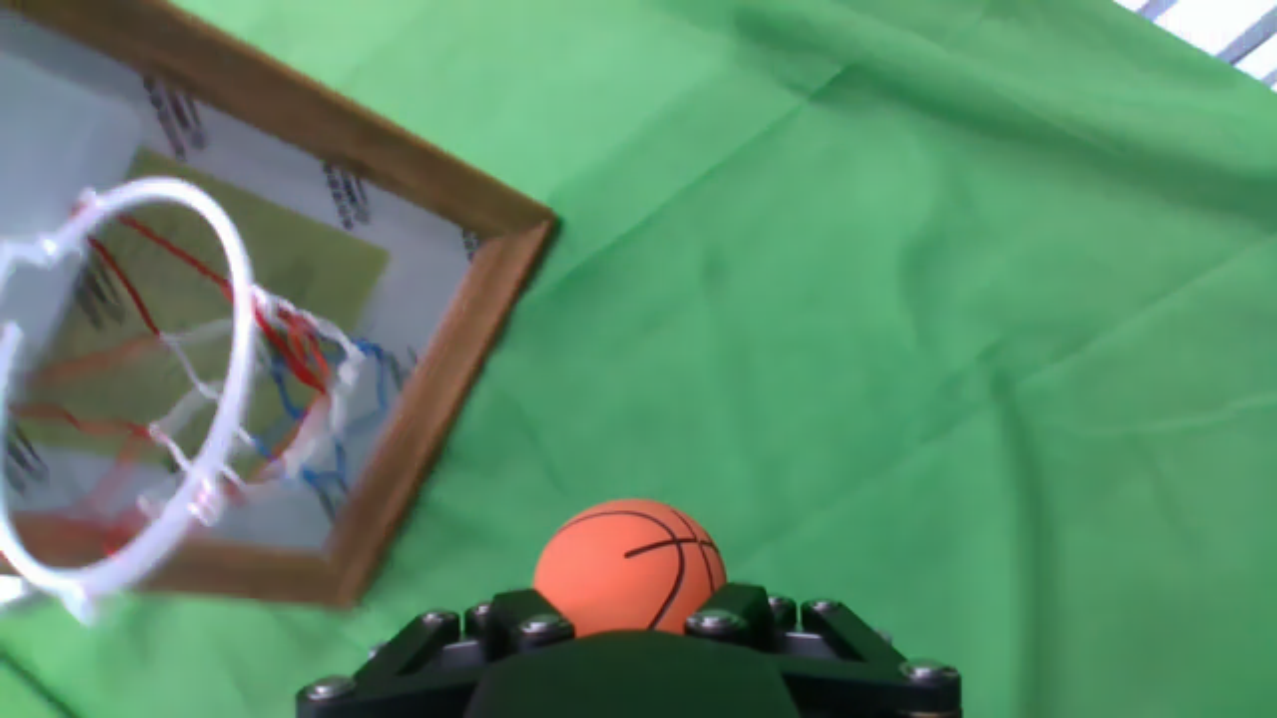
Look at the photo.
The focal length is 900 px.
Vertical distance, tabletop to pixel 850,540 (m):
0.00
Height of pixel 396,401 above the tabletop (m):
0.03
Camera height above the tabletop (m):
0.47
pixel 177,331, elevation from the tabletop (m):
0.14
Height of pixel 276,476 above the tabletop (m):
0.07
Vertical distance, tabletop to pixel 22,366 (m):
0.19
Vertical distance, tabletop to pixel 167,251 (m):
0.15
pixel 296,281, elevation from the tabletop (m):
0.10
